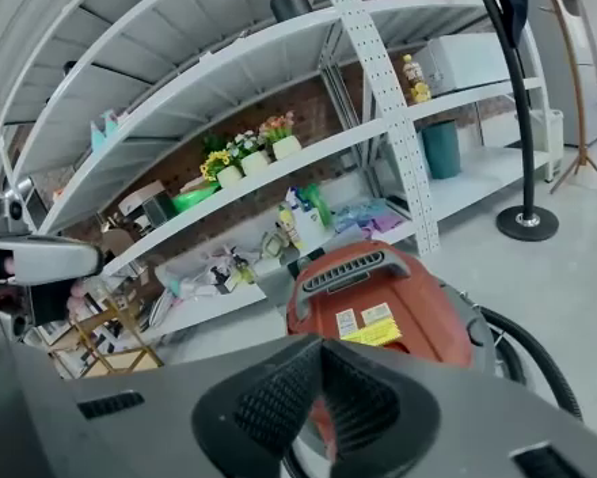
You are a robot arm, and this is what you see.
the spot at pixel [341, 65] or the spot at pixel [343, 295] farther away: the spot at pixel [341, 65]
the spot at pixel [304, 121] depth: 117 cm
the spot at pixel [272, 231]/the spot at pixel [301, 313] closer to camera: the spot at pixel [301, 313]
